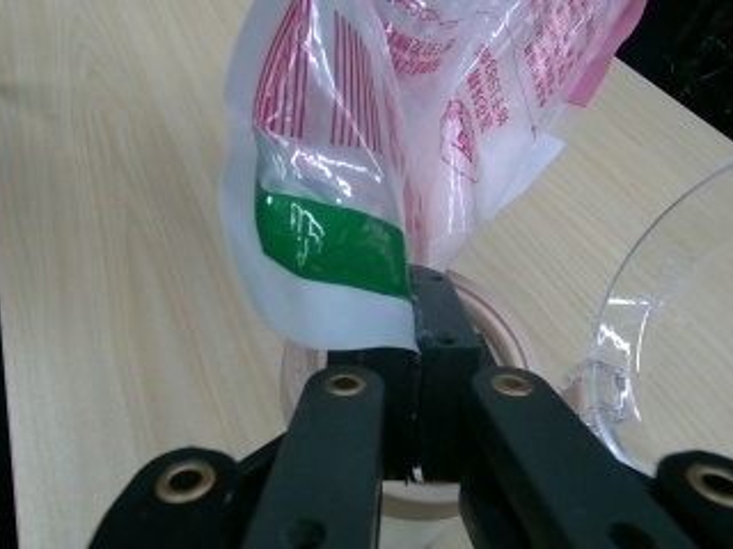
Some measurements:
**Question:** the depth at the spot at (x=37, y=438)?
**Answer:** Roughly 19.8 cm

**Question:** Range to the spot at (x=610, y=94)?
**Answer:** Roughly 49.2 cm

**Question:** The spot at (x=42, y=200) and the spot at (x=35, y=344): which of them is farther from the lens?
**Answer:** The spot at (x=42, y=200)

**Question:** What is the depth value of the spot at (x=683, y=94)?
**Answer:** Roughly 174.8 cm

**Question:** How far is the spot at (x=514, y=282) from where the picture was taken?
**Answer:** Roughly 30.4 cm

